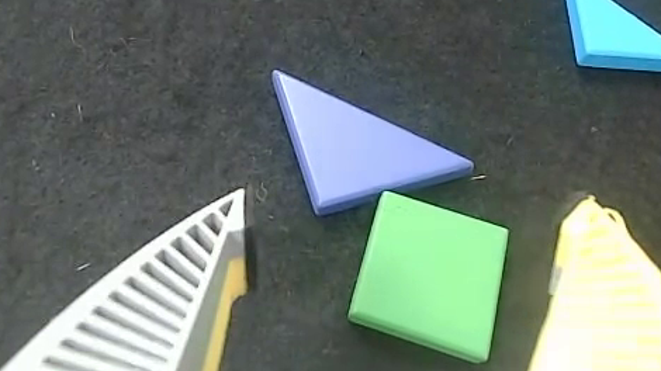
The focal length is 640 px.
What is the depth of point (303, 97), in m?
0.190
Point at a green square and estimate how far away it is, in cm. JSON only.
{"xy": [428, 276], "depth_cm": 16.2}
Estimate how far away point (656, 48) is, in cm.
20.1
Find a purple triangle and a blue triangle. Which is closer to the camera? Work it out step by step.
Purple triangle: pixel (363, 146), depth ≈ 18.2 cm
Blue triangle: pixel (622, 30), depth ≈ 20.5 cm
Compare the depths: 18.2 < 20.5
Closer: purple triangle
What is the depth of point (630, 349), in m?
0.086
